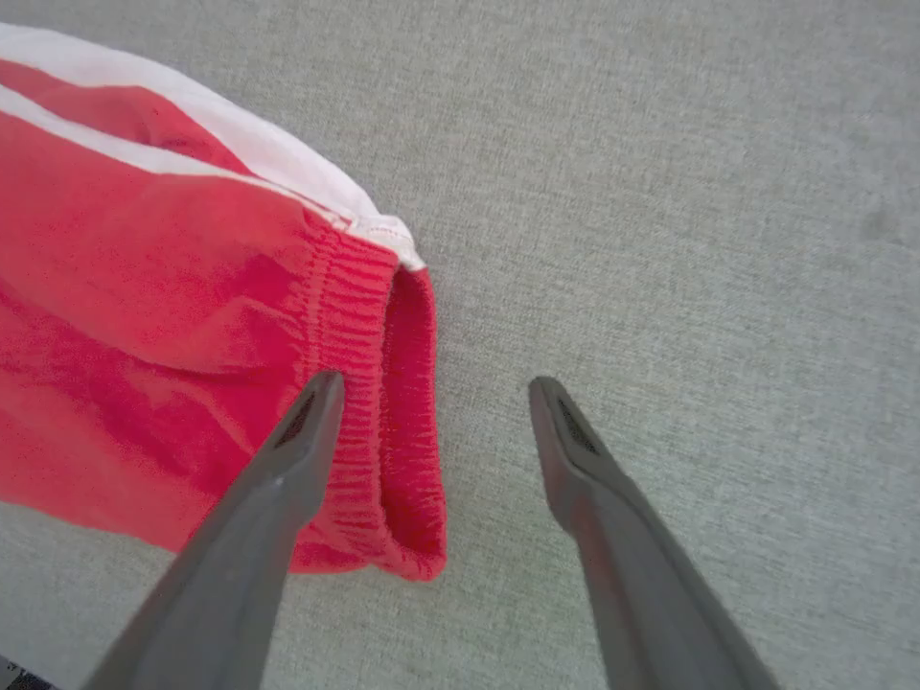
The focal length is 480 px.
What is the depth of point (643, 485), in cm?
13.3
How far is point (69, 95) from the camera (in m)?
0.168
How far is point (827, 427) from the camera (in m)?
0.127
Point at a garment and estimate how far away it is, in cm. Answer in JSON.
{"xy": [99, 262], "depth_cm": 14.6}
